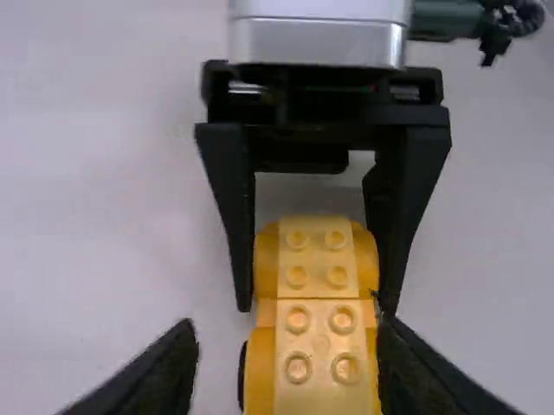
how far is the paler yellow block at (310, 363) off the gripper centerline, left or right? Answer: 0.008 metres to the right, approximately.
The paler yellow block at (310, 363): does the gripper go up or down in its camera picture to point straight at it? Answer: The answer is down.
What distance along the pointing axis separates the jaws from the paler yellow block at (310, 363)? Answer: The paler yellow block at (310, 363) is 0.008 metres ahead.
